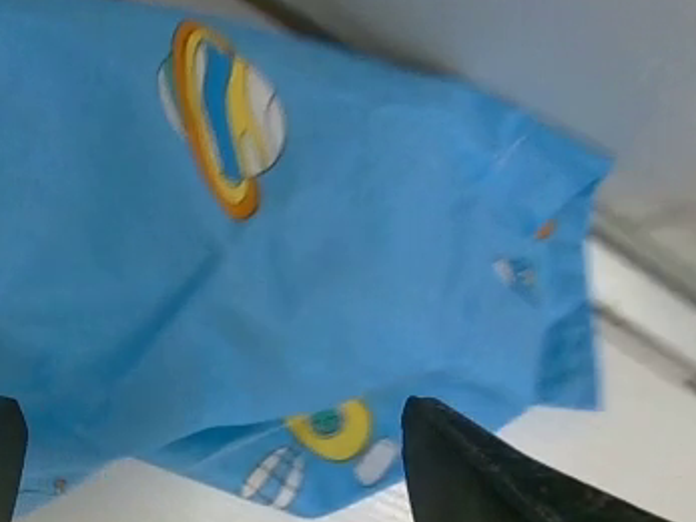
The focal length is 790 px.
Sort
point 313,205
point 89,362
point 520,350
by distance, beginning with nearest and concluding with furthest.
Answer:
point 89,362 < point 313,205 < point 520,350

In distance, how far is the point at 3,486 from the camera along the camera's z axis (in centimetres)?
13.0

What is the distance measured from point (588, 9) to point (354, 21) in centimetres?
7.2

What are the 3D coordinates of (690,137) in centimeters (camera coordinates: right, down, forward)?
(9.3, -3.3, 23.3)

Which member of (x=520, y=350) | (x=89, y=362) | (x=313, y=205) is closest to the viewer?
(x=89, y=362)

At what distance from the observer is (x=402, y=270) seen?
213 mm

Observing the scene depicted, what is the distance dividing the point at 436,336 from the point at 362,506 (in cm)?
6.5

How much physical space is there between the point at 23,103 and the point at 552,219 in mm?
176

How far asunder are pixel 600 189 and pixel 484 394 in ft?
0.309

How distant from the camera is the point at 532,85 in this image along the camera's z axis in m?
0.242

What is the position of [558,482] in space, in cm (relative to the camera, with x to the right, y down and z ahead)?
(2.6, 2.8, 10.1)

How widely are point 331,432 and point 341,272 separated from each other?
0.058m

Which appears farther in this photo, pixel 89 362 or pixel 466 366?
pixel 466 366

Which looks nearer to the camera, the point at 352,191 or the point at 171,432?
the point at 171,432

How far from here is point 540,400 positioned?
253 mm

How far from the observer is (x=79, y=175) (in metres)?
0.185

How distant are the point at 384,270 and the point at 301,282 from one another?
0.025 meters

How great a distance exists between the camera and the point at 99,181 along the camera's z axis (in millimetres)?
185

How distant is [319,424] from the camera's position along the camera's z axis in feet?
0.768

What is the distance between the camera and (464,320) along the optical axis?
0.219 m

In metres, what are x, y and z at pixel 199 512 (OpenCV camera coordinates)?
(-0.043, 0.073, 0.220)

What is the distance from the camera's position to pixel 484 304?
22.8 centimetres
